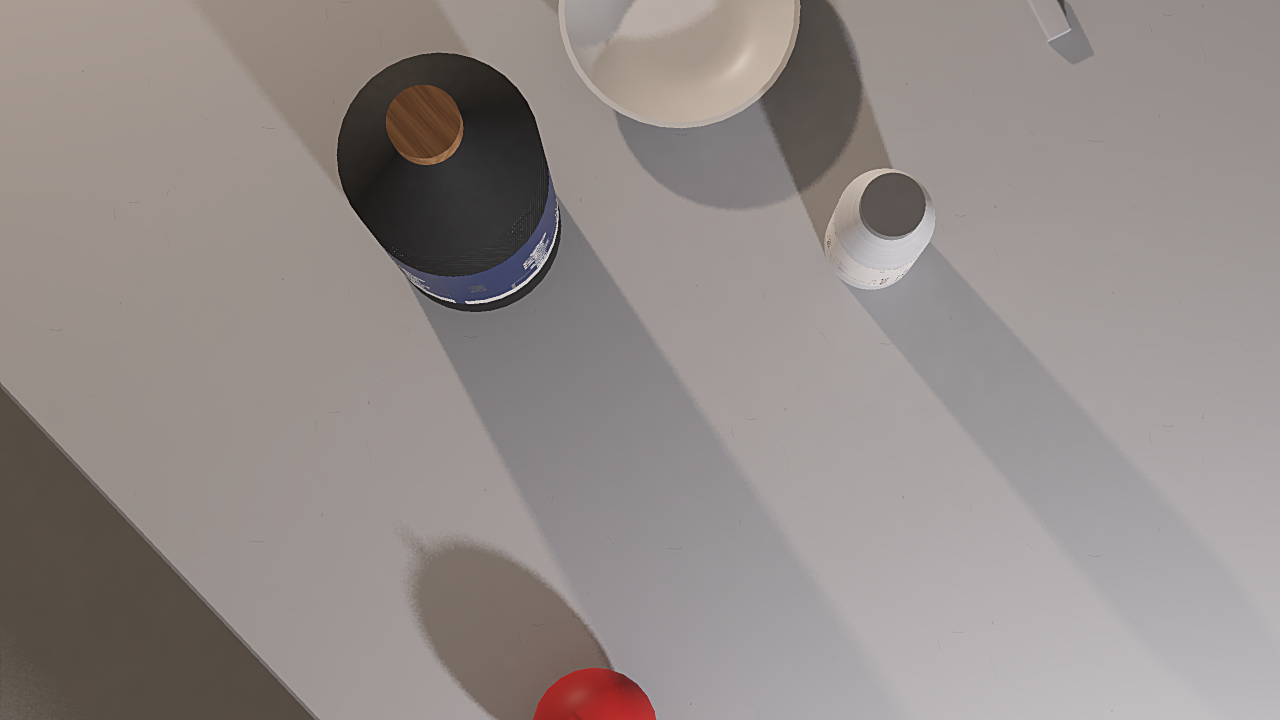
closer to camera (the bottle at (452, 180) vs pixel (789, 39)) = The bottle at (452, 180)
est. distance the bottle at (452, 180) to pixel (620, 33) = 1.0 ft
pixel (550, 156) vs pixel (439, 117) nearer camera = Pixel (439, 117)
viewer distance to pixel (477, 650) = 4.5 ft
pixel (620, 33) camera distance = 4.6 ft
